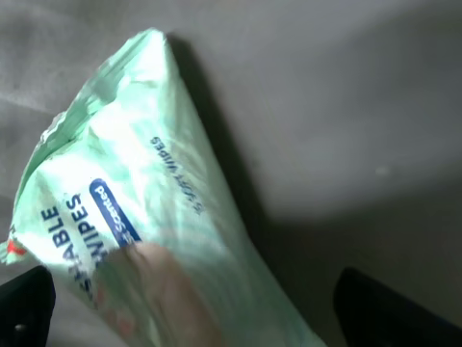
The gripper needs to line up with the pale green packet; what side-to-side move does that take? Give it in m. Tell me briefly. That's 0.016 m left.
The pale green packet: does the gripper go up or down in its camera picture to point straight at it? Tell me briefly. Up from the camera's view.
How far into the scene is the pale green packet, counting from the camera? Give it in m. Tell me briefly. Close to 0.077 m.
